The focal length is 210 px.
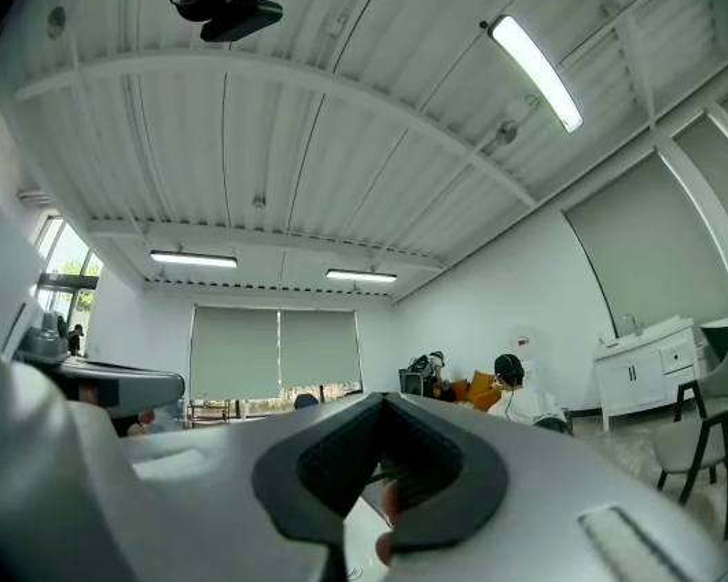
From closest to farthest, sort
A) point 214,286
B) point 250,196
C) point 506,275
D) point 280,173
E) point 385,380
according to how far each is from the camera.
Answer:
point 280,173
point 250,196
point 506,275
point 214,286
point 385,380

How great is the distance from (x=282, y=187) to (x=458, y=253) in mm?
2789

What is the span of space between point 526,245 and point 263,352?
4874mm

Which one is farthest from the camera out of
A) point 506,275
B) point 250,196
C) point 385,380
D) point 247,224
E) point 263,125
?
point 385,380

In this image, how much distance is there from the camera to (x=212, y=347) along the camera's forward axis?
11.425 ft

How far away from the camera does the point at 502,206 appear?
2343mm

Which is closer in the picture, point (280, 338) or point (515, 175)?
point (515, 175)

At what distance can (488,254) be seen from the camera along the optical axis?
2.91 metres

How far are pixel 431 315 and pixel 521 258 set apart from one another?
201.1 cm

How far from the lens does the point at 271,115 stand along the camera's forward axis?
4.058 feet

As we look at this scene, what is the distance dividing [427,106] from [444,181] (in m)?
0.86

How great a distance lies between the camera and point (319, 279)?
3940 millimetres

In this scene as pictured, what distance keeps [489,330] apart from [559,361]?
1119mm

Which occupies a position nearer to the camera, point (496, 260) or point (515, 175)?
point (515, 175)

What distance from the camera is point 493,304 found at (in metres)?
2.78

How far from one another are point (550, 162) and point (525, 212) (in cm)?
72.0

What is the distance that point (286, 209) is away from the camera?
7.185 feet

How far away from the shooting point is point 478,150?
4.760 ft

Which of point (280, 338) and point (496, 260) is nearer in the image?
point (496, 260)

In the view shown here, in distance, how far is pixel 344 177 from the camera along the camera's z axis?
1892mm

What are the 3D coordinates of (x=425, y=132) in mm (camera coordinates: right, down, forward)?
(432, -1201, 1291)

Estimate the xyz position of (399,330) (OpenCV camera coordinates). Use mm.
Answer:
(844, 959, 4933)

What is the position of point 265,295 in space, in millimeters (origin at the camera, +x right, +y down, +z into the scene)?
(-1991, 95, 4048)
